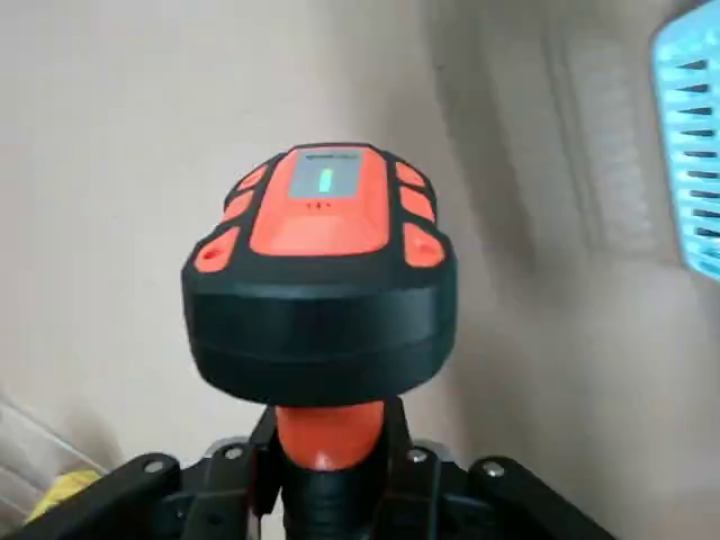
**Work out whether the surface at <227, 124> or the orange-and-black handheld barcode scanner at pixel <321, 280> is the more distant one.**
The surface at <227, 124>.

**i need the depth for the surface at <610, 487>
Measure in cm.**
55.0 cm.

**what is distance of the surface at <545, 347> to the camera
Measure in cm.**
49.4 cm.

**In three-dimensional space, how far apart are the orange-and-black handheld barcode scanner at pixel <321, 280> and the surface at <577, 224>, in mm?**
443 mm.

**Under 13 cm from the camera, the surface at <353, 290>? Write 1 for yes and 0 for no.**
1

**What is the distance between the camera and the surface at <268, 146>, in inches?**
16.7 in.

